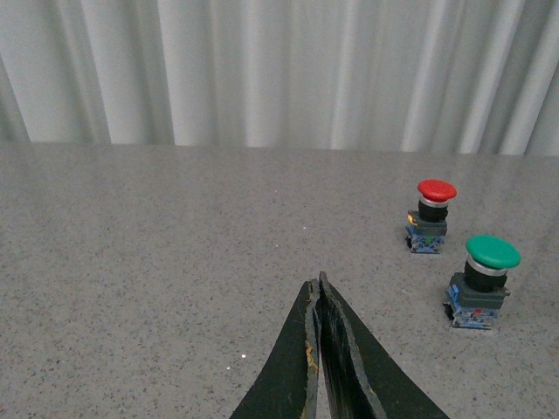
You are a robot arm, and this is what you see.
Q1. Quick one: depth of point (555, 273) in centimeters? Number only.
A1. 35.8

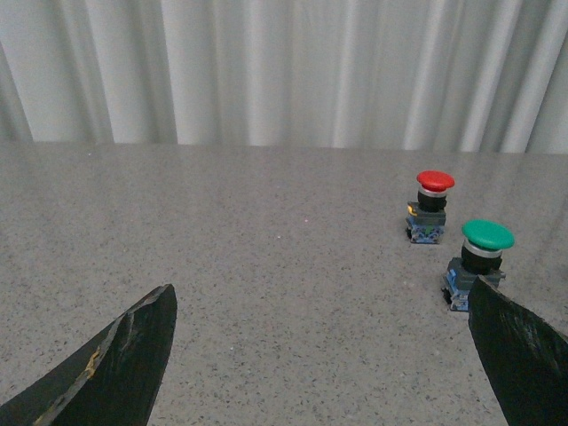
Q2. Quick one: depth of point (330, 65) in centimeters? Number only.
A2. 63.3

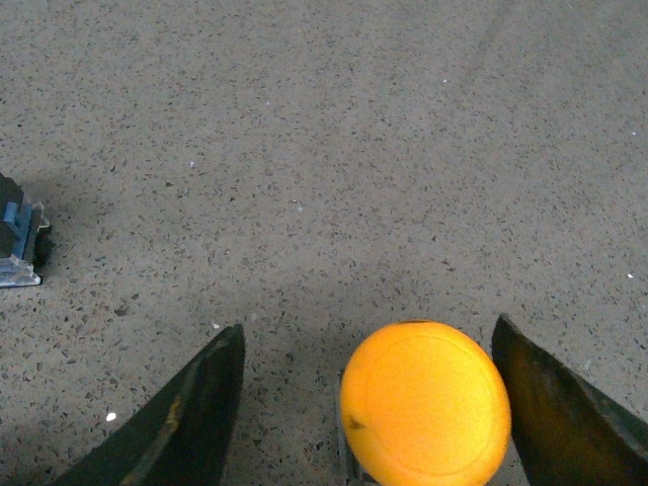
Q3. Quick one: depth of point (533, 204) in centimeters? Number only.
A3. 22.7

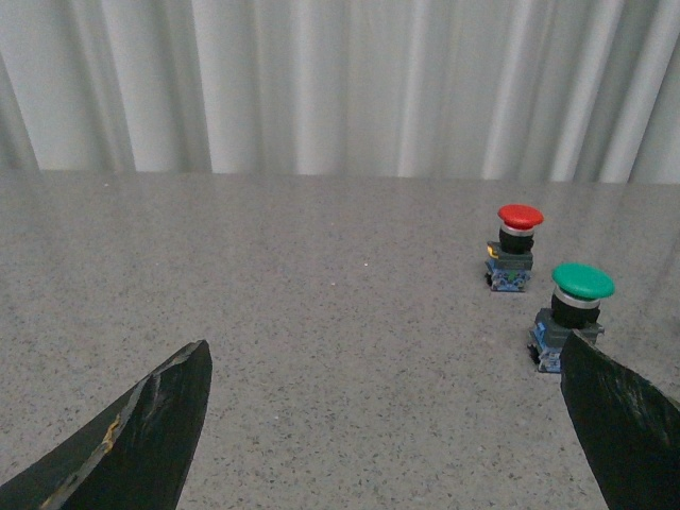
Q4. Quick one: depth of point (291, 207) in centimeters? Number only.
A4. 57.8

